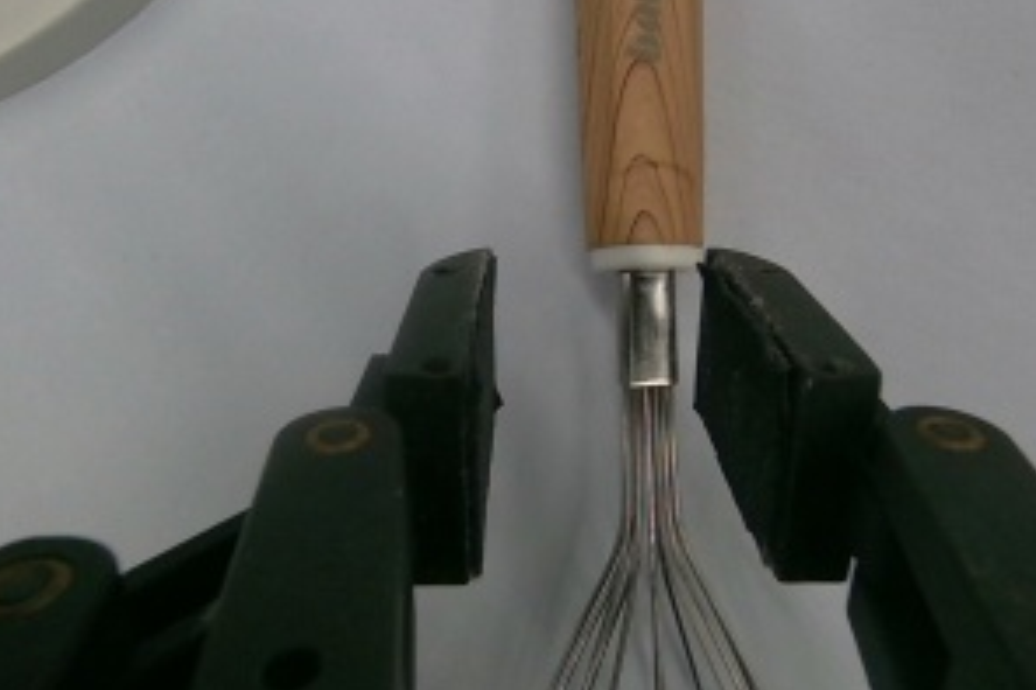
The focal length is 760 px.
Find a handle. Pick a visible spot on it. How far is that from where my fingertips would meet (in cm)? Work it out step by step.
Where the fingertips would meet: pixel (615, 334), depth ~ 11.2 cm
Handle: pixel (663, 71), depth ~ 12.7 cm
Forward = object depth - fingertip depth = 12.7 - 11.2 = 1.5 cm
Right of the fingertips ~ 0.9 cm
Down from the fingertips ~ -4.3 cm
Distance = sqrt(forward**2 + right**2 + down**2) = sqrt(1.5**2 + 0.9**2 + (-4.3)**2) = 4.6 cm
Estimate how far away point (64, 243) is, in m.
0.151
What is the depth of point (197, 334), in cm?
15.1
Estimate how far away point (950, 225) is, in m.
0.146
